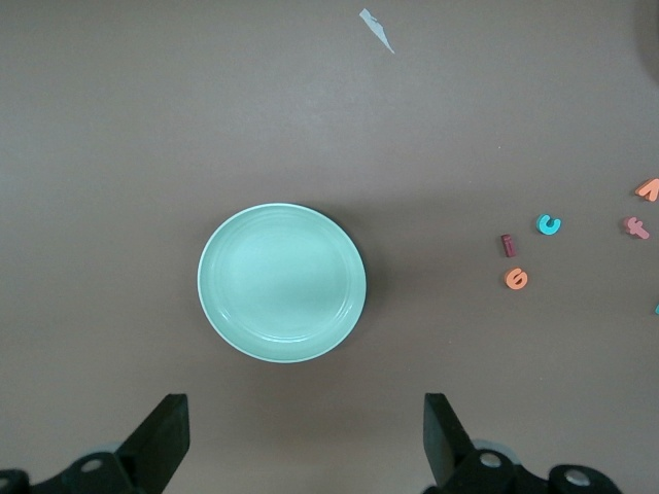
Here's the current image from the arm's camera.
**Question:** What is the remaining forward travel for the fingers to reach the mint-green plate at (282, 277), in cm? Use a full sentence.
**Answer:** The remaining forward travel before the fingers are even with the mint-green plate at (282, 277) is 32.3 centimetres.

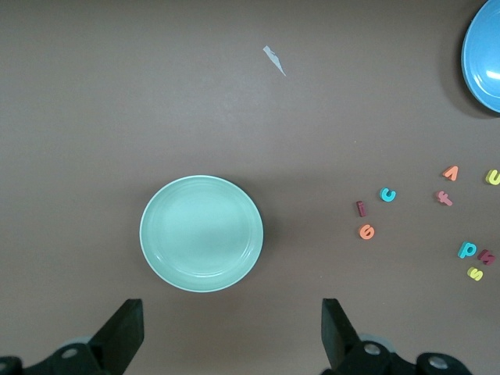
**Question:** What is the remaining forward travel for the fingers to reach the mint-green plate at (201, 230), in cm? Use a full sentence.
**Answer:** The remaining forward travel before the fingers are even with the mint-green plate at (201, 230) is 34.1 centimetres.

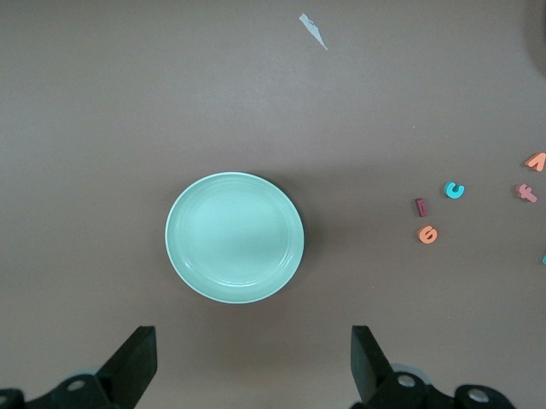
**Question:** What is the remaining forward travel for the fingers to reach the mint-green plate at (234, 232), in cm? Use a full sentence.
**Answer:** The remaining forward travel before the fingers are even with the mint-green plate at (234, 232) is 32.5 centimetres.

